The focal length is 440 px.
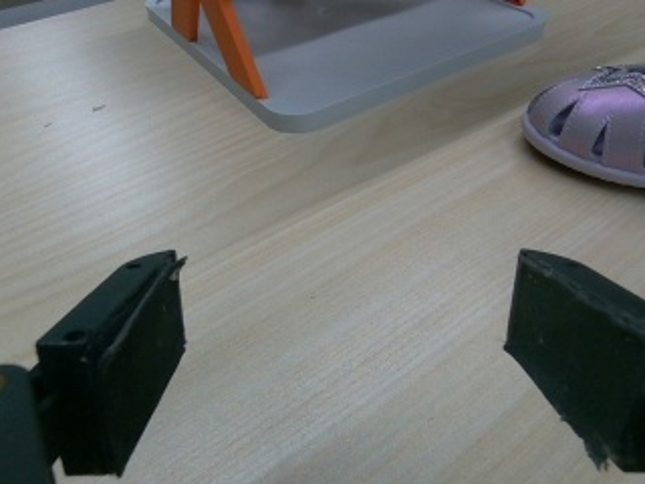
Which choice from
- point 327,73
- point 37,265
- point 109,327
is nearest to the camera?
point 109,327

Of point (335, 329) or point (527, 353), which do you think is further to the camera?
point (335, 329)

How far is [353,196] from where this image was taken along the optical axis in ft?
0.698

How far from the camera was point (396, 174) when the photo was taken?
22.4cm

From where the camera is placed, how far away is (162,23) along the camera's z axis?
0.354m

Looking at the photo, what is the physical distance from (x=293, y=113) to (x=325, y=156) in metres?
0.034

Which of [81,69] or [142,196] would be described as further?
[81,69]

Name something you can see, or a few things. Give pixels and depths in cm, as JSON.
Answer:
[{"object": "rack", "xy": [359, 51], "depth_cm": 30.6}, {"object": "sandal", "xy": [637, 122], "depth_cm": 19.7}]

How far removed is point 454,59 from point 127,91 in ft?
0.722

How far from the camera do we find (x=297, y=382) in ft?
0.483

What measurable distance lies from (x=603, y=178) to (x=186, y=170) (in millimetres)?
205

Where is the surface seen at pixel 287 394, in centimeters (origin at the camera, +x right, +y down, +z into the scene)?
(-1.2, 5.0, 14.4)

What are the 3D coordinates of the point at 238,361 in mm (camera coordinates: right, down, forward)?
(-29, 42, 153)

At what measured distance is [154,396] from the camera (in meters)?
0.081

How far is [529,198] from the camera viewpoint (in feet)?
0.690

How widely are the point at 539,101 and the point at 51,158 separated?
0.265 meters

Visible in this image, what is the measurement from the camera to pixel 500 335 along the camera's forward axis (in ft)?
0.523

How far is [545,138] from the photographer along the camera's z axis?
218 mm
